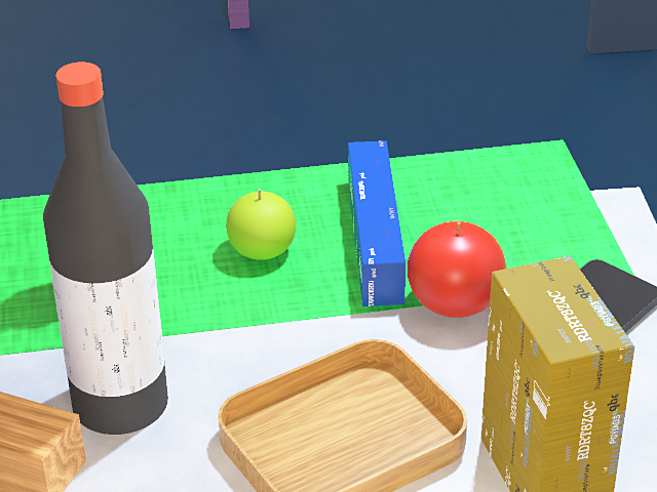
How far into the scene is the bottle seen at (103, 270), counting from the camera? About 42.9 in from the camera.
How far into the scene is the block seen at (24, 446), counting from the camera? About 43.6 in from the camera.
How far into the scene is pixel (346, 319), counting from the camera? About 51.0 in from the camera.
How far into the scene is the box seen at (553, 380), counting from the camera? About 39.9 in from the camera.
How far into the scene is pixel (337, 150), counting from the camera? About 115.7 in from the camera.
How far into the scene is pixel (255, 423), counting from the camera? About 46.9 in from the camera.
